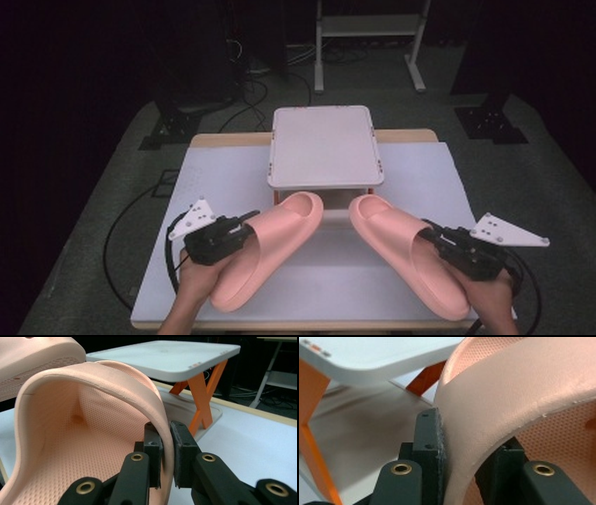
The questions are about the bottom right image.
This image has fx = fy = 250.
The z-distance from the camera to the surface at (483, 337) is 166mm.
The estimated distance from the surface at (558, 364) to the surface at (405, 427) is 320mm.
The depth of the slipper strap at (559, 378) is 75mm.
